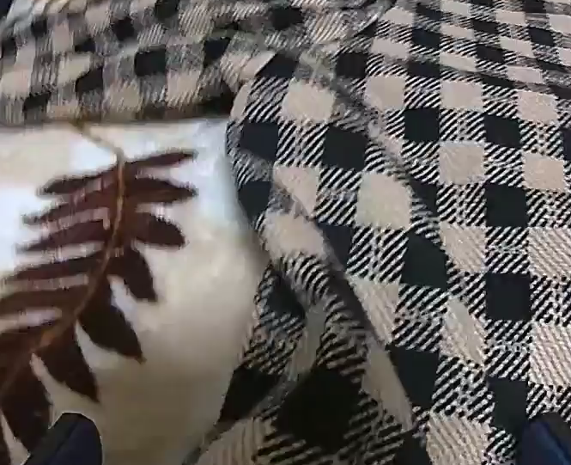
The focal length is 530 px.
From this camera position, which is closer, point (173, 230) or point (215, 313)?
point (215, 313)

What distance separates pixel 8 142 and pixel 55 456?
17.1 centimetres

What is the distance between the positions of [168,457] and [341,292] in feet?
0.19

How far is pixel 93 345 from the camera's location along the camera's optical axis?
14.5 centimetres

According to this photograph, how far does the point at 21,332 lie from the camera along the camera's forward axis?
150mm

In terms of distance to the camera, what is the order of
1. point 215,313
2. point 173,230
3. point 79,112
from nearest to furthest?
1. point 215,313
2. point 173,230
3. point 79,112

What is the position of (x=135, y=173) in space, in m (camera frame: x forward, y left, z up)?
(0.189, 0.055, 0.022)

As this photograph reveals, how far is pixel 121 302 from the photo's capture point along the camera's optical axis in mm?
153

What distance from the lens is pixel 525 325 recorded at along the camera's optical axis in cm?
10.9

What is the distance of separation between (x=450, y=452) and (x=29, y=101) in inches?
8.99

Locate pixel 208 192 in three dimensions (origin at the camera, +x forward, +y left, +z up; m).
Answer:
(0.174, 0.026, 0.013)

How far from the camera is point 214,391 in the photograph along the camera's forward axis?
0.13m

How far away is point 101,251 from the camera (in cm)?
16.8

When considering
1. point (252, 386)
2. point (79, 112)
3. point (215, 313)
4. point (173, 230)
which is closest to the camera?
point (252, 386)

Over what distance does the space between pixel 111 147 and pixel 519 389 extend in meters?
0.17

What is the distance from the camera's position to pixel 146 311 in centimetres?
14.9

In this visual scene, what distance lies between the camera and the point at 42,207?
186 millimetres

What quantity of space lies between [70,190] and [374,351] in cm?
13.7

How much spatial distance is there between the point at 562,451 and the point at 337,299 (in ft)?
0.19

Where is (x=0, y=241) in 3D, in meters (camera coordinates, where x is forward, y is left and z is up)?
(0.174, 0.104, -0.002)

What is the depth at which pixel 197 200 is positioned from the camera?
172mm
